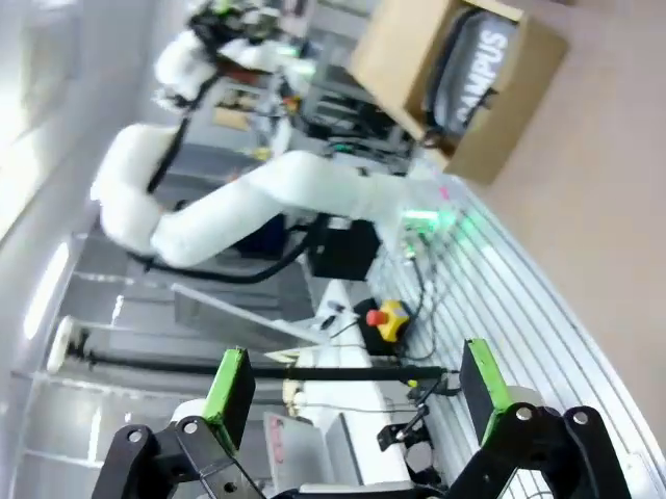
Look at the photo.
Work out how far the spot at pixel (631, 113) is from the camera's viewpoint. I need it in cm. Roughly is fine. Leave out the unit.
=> 29
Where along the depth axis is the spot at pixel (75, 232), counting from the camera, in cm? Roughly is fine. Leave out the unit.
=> 319
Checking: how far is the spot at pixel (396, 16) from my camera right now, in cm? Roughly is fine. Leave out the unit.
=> 59
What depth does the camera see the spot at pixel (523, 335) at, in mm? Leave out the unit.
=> 591
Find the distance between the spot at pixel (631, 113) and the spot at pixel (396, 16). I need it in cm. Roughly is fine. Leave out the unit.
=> 46
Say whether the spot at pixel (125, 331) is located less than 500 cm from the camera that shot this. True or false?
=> True.
